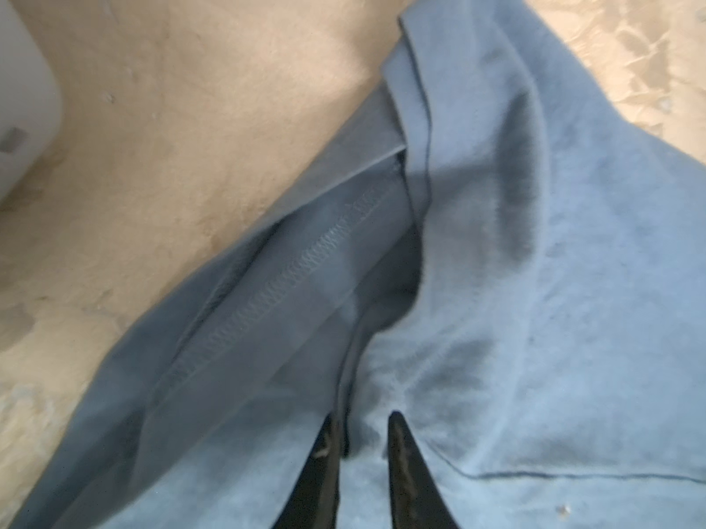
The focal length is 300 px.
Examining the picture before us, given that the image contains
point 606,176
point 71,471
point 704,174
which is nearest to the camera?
point 71,471

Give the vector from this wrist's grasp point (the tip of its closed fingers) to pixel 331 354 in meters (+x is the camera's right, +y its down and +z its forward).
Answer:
(-0.011, -0.020, 0.006)

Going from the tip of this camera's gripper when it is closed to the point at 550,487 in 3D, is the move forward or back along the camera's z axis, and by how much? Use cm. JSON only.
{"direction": "forward", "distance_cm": 1.9}

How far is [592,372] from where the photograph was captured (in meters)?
0.12

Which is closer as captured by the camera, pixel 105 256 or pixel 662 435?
pixel 105 256

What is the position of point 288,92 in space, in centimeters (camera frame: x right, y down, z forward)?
(-2.3, -5.8, 10.7)

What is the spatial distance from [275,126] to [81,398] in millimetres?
101

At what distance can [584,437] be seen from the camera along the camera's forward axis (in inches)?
4.58

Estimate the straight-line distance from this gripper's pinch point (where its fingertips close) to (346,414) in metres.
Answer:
0.008

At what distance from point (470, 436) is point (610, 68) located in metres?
0.17

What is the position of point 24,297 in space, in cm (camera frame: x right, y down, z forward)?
(-9.7, 0.9, 9.3)

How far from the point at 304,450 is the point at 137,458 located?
1.89 inches

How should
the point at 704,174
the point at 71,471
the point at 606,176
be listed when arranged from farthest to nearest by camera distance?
the point at 704,174 > the point at 606,176 > the point at 71,471

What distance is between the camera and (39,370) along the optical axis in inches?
3.69

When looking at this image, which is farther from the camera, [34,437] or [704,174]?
[704,174]

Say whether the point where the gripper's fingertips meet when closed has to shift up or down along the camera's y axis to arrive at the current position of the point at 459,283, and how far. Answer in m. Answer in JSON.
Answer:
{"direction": "up", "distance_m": 0.043}

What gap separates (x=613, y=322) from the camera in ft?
0.38

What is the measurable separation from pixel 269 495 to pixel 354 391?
41 mm

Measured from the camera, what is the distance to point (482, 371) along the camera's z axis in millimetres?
98

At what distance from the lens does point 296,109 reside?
0.11 meters

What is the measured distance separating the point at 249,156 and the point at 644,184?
0.513 ft

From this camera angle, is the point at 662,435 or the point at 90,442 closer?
the point at 90,442

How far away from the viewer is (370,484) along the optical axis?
0.334ft

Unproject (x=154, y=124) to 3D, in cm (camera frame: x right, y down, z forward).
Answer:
(-6.5, -4.3, 9.9)

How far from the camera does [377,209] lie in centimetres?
10.1

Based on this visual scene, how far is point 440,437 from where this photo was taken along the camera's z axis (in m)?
0.10

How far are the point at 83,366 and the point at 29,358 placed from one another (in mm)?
14
